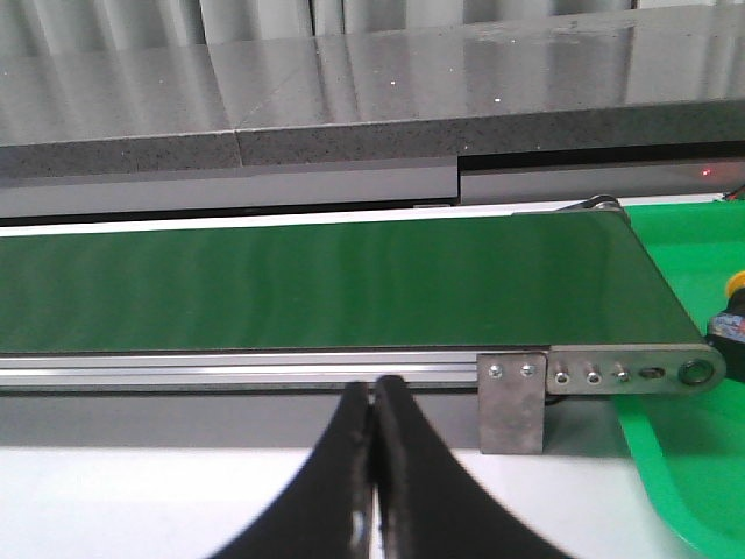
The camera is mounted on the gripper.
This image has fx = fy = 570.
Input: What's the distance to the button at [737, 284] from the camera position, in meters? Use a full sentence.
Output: The button at [737, 284] has a depth from the camera of 0.394 m.
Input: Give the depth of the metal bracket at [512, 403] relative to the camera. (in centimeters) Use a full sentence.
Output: From the lens, the metal bracket at [512, 403] is about 30.2 cm away.
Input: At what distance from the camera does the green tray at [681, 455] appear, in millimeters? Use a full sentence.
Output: The depth of the green tray at [681, 455] is 305 mm.
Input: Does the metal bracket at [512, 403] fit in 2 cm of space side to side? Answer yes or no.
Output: No
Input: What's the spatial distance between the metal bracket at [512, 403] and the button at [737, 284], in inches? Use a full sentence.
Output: The distance of the metal bracket at [512, 403] from the button at [737, 284] is about 8.1 in.
